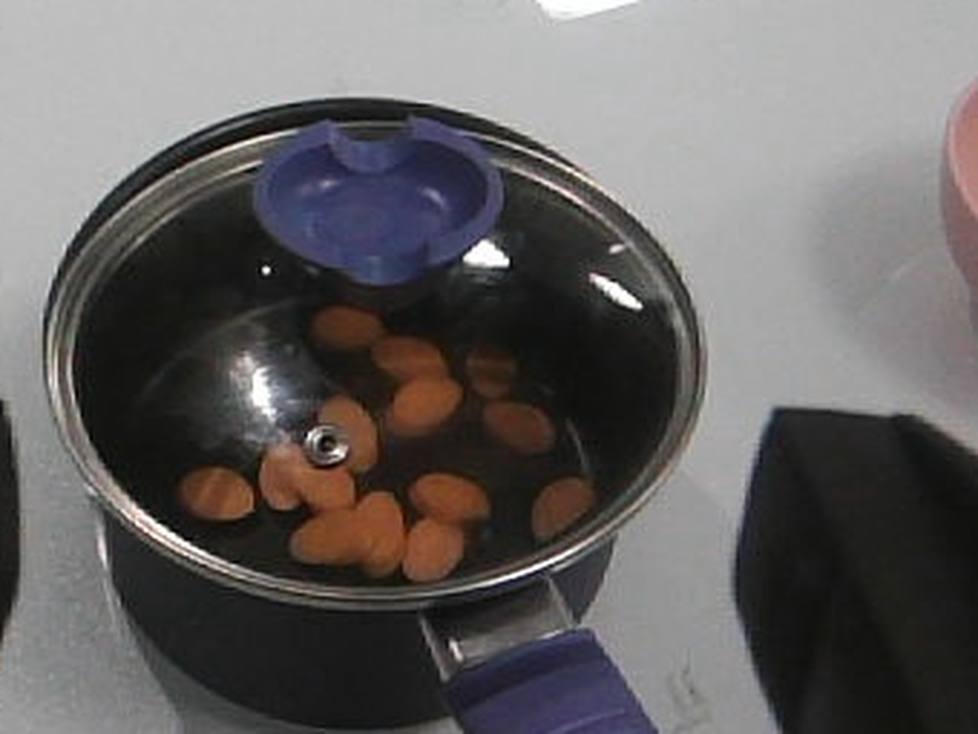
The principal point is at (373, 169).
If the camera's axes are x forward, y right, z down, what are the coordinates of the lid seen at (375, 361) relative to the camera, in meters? (0.391, 0.001, 0.053)
